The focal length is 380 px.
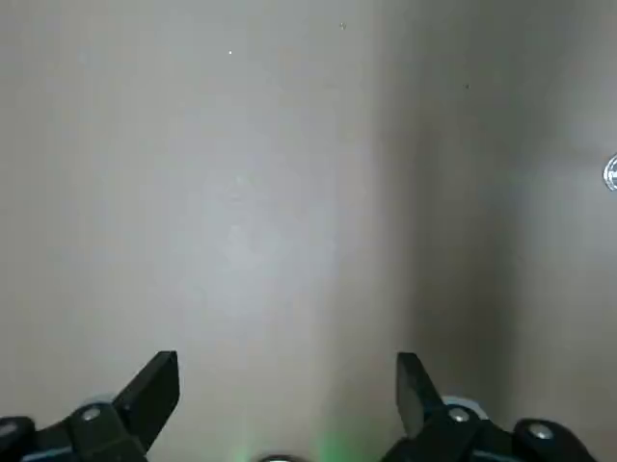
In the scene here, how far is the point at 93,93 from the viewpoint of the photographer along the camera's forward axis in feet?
1.773

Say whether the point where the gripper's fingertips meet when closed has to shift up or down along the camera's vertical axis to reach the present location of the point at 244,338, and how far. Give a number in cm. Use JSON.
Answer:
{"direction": "down", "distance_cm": 12.1}

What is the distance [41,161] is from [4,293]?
0.244m

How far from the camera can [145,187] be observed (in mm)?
572

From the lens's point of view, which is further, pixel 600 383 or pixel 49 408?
pixel 49 408

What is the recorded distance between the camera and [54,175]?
0.573 meters

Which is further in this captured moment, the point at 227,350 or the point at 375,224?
the point at 227,350

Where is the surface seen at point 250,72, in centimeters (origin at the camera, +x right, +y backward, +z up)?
(-8.5, -52.5, 23.1)

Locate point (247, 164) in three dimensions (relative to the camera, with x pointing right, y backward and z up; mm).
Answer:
(-94, -557, 108)

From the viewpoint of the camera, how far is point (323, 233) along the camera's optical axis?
0.579 metres

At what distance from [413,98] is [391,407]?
510 millimetres

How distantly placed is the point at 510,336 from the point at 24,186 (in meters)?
0.812

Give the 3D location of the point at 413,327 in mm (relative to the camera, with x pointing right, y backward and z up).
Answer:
(169, -612, -150)

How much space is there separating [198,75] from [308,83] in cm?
15.7

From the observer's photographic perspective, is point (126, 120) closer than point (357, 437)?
Yes

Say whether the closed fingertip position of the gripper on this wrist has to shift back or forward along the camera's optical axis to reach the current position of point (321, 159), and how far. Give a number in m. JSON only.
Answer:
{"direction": "forward", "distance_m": 0.395}

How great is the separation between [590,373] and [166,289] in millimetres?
719

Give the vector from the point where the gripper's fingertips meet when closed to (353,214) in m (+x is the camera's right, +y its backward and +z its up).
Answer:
(0.074, -0.414, 0.084)

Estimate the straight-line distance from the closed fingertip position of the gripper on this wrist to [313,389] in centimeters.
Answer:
53.8

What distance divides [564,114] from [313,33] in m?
0.369

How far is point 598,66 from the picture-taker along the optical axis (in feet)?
1.657

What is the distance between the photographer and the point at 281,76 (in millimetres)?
525

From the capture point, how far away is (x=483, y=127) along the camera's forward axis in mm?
531

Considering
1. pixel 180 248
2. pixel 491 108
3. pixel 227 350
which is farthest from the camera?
pixel 227 350

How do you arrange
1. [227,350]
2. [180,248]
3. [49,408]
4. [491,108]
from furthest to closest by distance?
[49,408] → [227,350] → [180,248] → [491,108]

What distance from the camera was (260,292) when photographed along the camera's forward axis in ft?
1.992

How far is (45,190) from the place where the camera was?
0.579 meters
